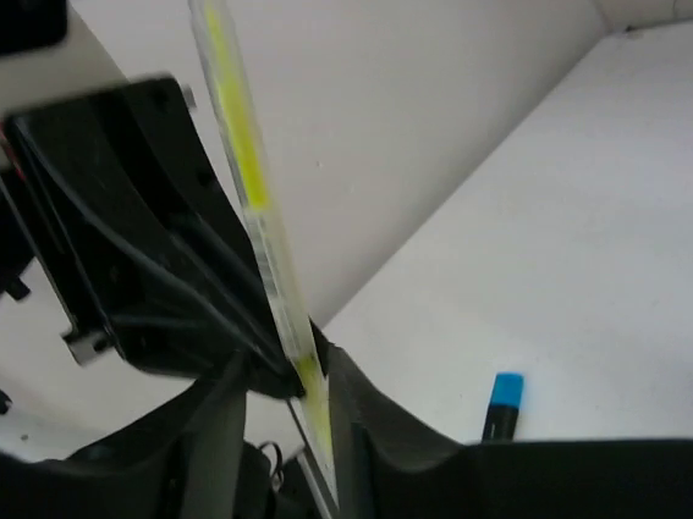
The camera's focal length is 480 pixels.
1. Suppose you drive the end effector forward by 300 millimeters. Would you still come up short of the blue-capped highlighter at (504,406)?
No.
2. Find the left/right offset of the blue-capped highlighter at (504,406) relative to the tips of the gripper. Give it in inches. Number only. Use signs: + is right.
7
